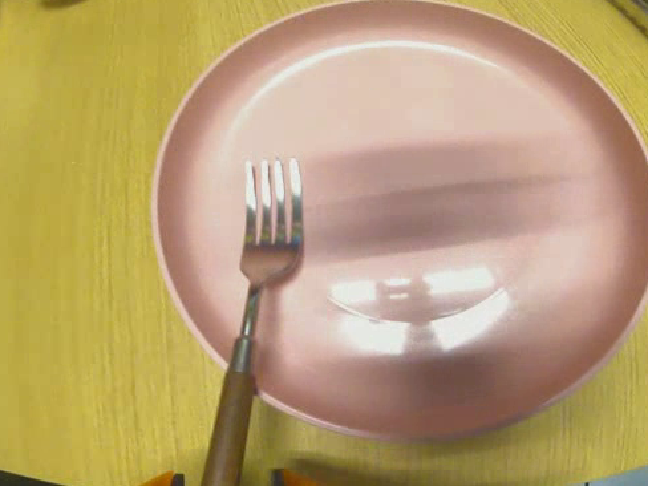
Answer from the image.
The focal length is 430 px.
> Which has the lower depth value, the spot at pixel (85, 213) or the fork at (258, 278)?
The fork at (258, 278).
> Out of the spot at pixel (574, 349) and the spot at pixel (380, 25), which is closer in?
The spot at pixel (574, 349).
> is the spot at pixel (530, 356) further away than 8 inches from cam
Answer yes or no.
No.
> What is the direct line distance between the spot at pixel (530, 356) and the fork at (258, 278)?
4.4 inches.
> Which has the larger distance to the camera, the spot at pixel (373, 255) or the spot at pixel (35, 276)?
The spot at pixel (35, 276).
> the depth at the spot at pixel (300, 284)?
6.9 inches.
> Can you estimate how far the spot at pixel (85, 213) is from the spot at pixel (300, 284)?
5.6 inches.
